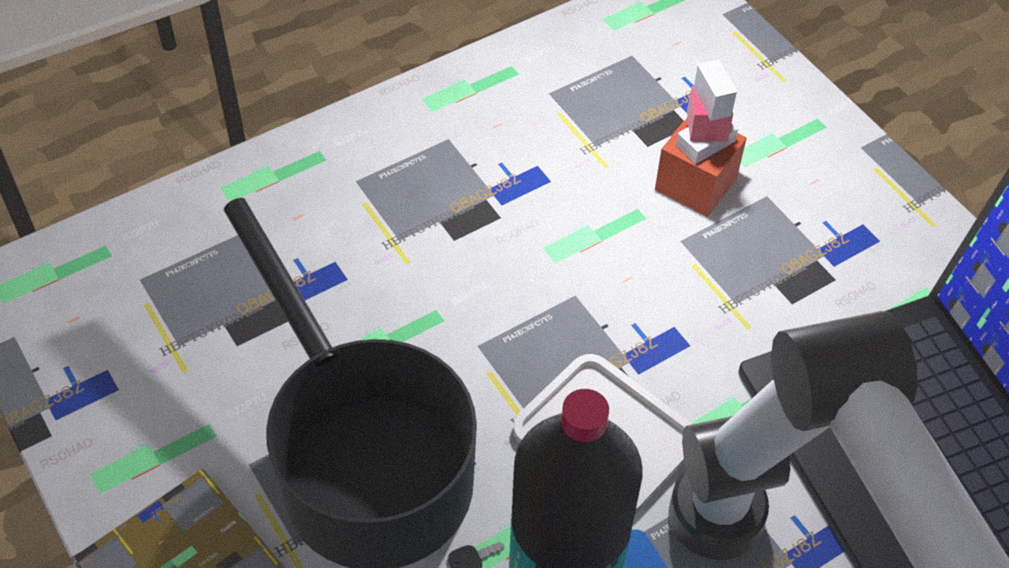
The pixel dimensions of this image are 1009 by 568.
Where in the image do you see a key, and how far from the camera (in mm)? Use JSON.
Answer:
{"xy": [471, 555], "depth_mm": 1129}

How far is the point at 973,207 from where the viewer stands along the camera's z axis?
7.932ft

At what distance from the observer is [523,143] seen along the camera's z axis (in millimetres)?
1404

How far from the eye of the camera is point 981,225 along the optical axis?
1199mm

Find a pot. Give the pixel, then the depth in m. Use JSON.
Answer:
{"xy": [364, 435], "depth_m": 1.194}

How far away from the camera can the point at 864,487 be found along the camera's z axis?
1.163 meters

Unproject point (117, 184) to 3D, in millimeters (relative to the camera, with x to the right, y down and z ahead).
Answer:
(-690, -176, 2414)

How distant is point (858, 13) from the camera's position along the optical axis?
106.57 inches

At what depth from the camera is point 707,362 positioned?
4.100 ft

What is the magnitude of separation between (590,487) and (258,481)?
0.396 meters

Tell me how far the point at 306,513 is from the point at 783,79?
727 millimetres

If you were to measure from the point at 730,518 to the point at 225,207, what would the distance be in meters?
0.509

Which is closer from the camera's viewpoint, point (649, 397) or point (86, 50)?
point (649, 397)

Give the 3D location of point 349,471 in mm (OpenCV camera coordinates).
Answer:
(-134, 162, 1173)

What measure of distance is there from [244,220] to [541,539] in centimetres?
42.7

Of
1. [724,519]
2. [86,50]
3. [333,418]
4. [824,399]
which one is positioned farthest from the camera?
[86,50]

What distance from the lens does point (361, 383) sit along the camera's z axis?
3.902 feet

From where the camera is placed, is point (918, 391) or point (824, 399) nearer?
point (824, 399)

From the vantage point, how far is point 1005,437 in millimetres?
1193
